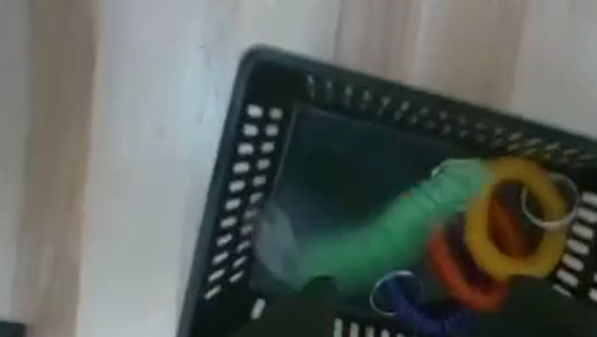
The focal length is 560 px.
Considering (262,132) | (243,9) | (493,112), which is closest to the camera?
(493,112)

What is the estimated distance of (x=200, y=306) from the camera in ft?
0.662

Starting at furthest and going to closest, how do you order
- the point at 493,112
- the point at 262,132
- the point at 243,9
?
the point at 243,9, the point at 262,132, the point at 493,112

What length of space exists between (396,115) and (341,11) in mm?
53

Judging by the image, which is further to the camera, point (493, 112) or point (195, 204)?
point (195, 204)

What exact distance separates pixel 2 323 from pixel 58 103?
0.101m

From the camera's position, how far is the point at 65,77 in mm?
250

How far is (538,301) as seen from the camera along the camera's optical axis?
0.284 ft

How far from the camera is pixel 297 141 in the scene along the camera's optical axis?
0.241 m

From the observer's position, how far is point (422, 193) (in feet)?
0.758

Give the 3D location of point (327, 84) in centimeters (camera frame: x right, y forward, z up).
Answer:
(1.0, 19.3, 2.8)

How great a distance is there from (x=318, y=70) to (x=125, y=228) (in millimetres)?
121

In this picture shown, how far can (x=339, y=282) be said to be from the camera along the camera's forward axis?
0.799 ft

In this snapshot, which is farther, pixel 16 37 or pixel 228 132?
pixel 16 37

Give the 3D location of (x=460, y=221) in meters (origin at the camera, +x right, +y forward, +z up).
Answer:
(0.067, 0.227, -0.022)

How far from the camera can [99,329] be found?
26.0cm

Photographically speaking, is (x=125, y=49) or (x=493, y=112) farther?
(x=125, y=49)

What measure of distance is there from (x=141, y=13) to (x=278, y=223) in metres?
0.103

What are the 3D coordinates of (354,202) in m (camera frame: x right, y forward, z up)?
(0.025, 0.242, -0.015)

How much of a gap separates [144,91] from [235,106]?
0.242ft

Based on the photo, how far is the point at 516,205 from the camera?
226mm

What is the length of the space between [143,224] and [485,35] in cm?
16.7

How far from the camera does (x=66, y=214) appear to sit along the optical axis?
256mm
